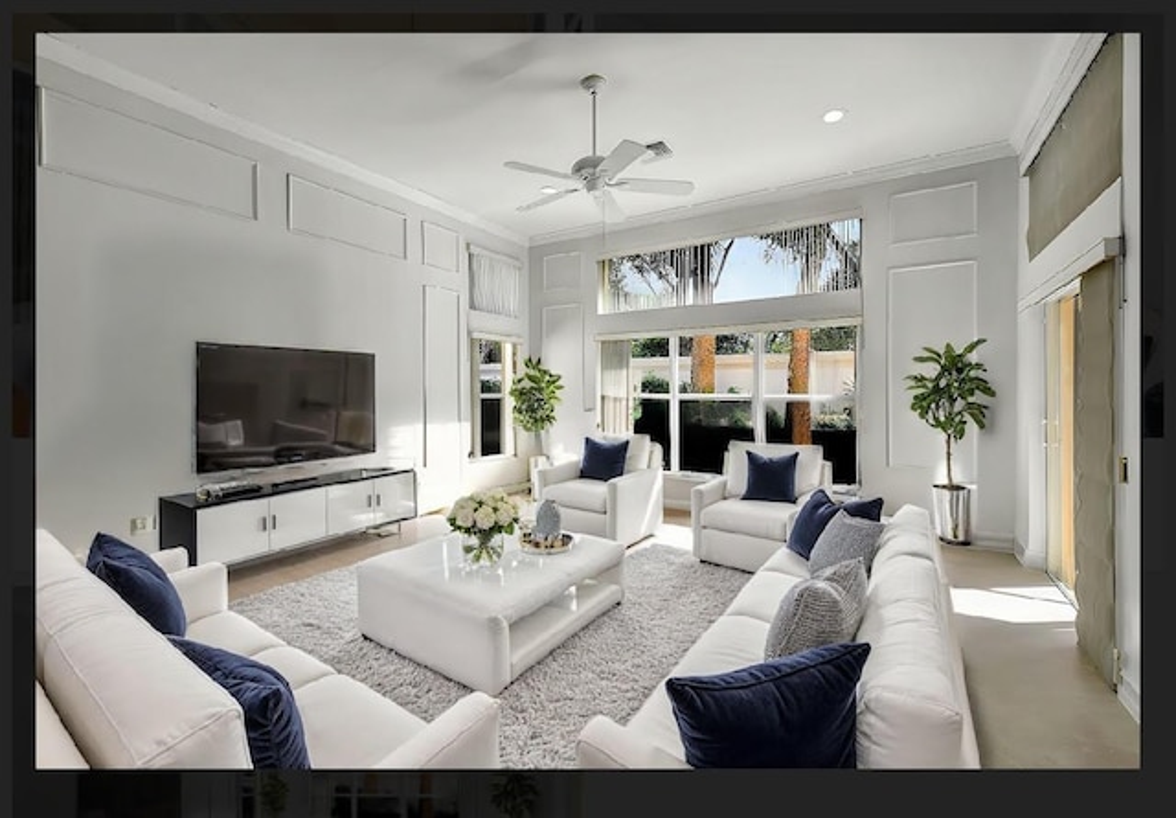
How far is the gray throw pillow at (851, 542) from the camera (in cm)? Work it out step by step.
Opposite edges: (843, 509), (823, 570)
True span ≈ 25.7 cm
Span in the image = √((843 - 823)² + (570 - 509)²) = 64 px
Focal length ≈ 570 px
Distance from the camera = focal length · true span / span in the image = 570 · 25.7 / 64 = 228.9 cm
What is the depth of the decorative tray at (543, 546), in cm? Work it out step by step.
Opposite edges: (519, 542), (575, 541)
True span ≈ 28.3 cm
Span in the image = √((575 - 519)² + (542 - 541)²) = 56 px
Distance from the camera = focal length · true span / span in the image = 570 · 28.3 / 56 = 288.1 cm
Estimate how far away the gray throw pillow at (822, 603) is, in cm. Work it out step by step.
Opposite edges: (775, 611), (865, 611)
True span ≈ 22.7 cm
Span in the image = 865 - 775 = 90 px
Distance from the camera = focal length · true span / span in the image = 570 · 22.7 / 90 = 143.8 cm
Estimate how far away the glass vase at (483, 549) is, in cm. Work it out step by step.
Opposite edges: (462, 549), (504, 549)
True span ≈ 19.7 cm
Span in the image = 504 - 462 = 42 px
Distance from the camera = focal length · true span / span in the image = 570 · 19.7 / 42 = 267.4 cm
